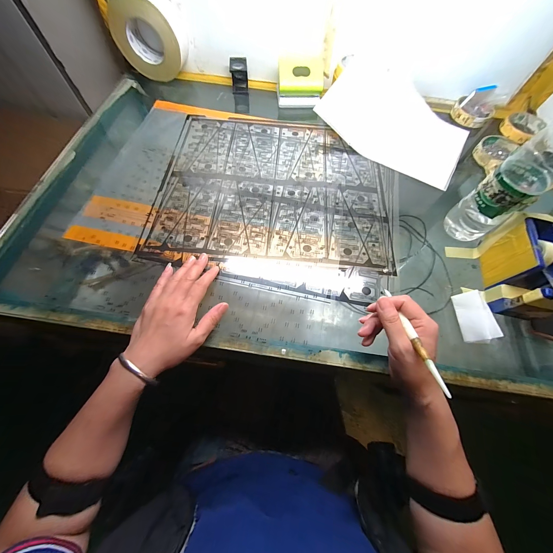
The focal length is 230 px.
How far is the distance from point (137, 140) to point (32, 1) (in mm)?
506

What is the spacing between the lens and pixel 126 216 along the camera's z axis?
15.58 inches

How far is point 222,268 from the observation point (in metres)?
0.359

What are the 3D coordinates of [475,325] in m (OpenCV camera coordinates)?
(0.269, 0.066, 0.313)

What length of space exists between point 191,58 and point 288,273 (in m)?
0.601

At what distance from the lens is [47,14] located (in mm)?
594

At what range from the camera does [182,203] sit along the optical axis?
16.20 inches

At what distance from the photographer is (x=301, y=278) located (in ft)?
1.167

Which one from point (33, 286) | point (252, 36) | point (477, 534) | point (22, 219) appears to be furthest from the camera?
point (252, 36)

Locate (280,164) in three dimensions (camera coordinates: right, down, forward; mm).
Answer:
(8, -221, 461)

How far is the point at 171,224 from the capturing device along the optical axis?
15.39 inches

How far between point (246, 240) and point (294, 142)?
0.263 m

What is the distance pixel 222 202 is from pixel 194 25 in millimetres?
450

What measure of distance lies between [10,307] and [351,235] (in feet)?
1.738

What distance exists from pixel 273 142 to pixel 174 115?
9.26 inches

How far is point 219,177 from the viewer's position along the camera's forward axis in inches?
17.29

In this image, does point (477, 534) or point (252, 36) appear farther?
point (252, 36)

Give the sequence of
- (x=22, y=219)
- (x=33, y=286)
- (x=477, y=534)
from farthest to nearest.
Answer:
(x=33, y=286) → (x=22, y=219) → (x=477, y=534)

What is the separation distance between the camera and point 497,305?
0.333 metres

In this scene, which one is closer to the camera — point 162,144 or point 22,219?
point 22,219

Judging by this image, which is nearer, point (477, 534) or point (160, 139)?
point (477, 534)

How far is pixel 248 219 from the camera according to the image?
398 mm

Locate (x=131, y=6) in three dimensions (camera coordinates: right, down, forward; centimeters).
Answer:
(-29.4, -54.7, 47.1)
